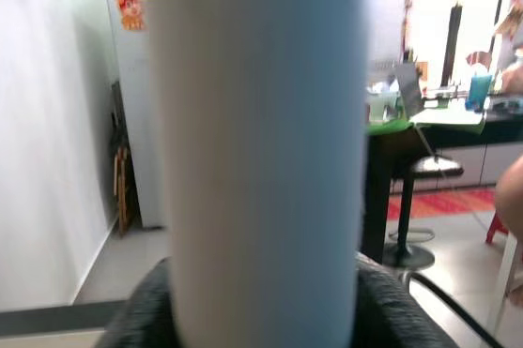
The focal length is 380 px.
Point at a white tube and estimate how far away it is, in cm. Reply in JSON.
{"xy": [263, 204], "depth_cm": 5.3}
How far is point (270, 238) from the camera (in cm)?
5.4
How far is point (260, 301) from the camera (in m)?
0.055
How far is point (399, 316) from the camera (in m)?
0.062
